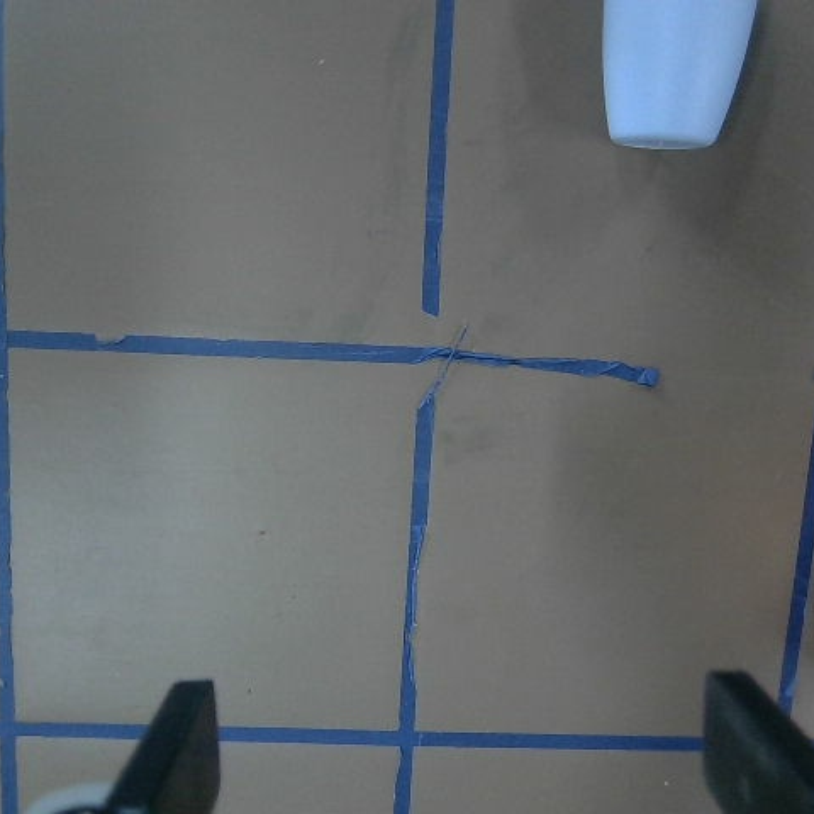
The lateral offset of the pale blue-white cup @ (674, 51) from the gripper fingertips is 0.12 m to the right.
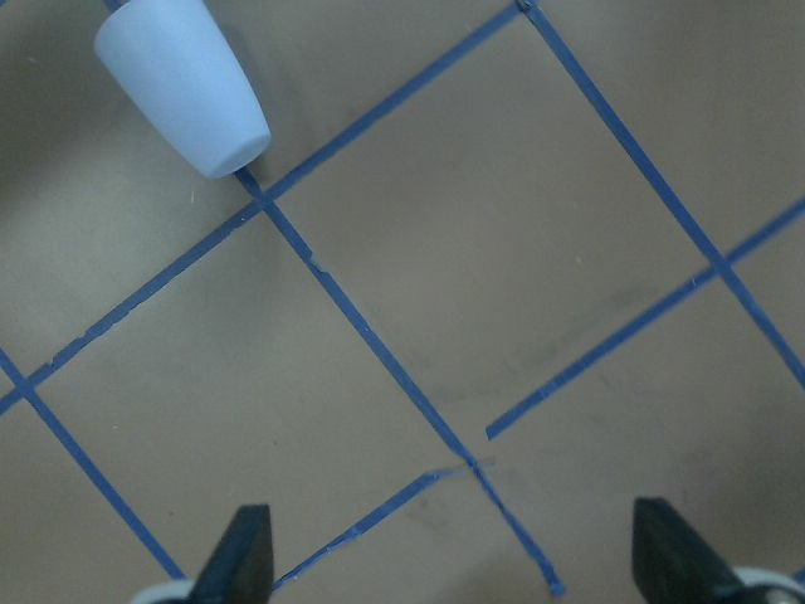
The lateral offset of the pale blue-white cup @ (166, 50) from the gripper fingertips is 0.16 m to the left.
